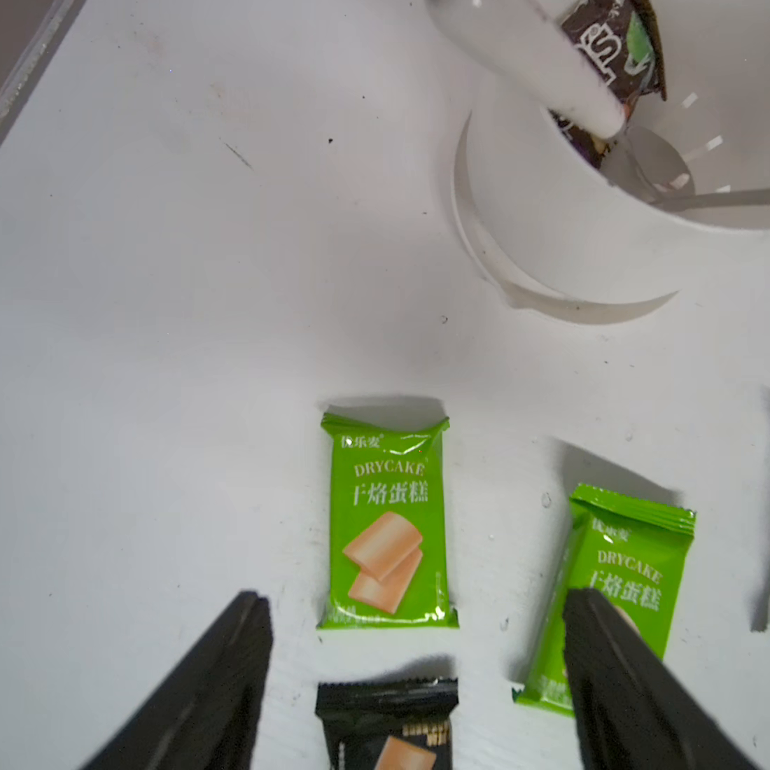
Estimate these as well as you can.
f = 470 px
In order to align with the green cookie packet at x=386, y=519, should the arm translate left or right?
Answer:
Hmm, left.
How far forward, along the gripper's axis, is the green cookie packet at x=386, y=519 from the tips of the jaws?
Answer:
7.0 centimetres ahead.
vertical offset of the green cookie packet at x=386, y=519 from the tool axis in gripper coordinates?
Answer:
Go 5.0 centimetres down.
